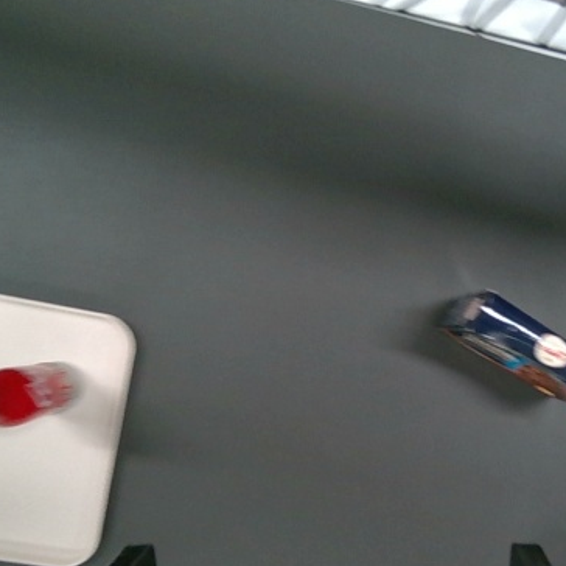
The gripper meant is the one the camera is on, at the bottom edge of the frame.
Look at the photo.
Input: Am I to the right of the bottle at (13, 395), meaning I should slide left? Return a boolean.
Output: true
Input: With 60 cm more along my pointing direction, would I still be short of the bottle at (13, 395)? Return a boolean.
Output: false
